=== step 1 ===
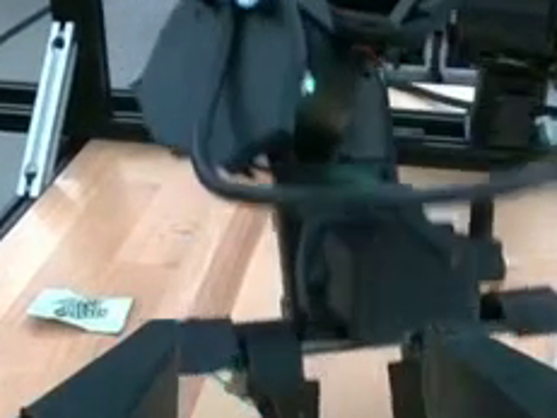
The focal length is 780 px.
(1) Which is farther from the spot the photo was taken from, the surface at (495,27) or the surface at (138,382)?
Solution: the surface at (495,27)
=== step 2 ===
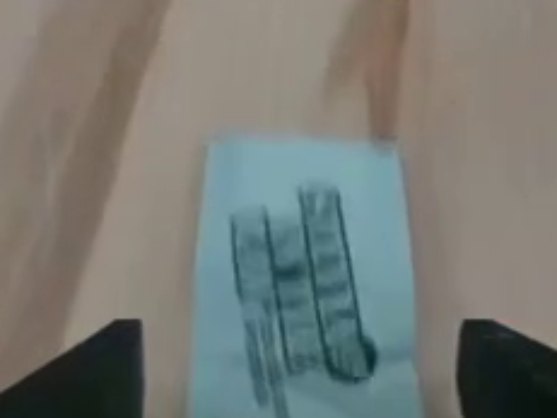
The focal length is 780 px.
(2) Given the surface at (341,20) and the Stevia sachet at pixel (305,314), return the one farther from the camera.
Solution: the surface at (341,20)
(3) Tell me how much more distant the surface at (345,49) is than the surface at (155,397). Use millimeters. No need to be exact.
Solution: around 32 millimetres
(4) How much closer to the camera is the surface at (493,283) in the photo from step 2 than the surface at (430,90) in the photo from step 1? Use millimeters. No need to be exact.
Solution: 598 millimetres
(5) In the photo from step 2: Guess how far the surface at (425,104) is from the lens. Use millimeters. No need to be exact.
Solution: around 146 millimetres
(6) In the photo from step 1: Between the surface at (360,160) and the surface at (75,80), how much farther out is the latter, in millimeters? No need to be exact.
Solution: around 336 millimetres
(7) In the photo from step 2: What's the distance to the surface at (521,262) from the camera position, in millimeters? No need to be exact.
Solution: around 132 millimetres
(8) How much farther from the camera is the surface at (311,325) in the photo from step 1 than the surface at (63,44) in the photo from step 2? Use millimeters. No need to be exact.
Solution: 166 millimetres
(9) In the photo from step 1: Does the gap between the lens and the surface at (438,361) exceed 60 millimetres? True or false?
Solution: true
